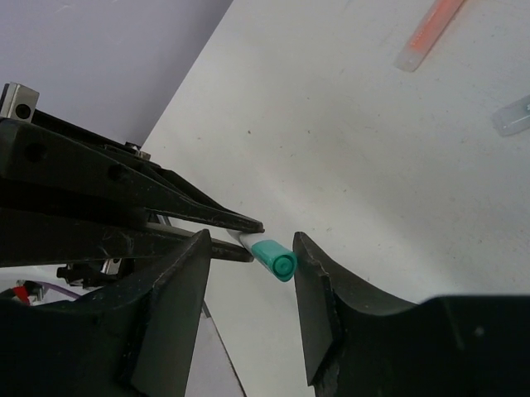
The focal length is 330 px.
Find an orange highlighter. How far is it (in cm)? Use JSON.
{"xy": [433, 24], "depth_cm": 30.9}
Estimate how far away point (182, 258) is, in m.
0.107
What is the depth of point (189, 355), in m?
0.114
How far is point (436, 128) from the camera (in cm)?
29.9
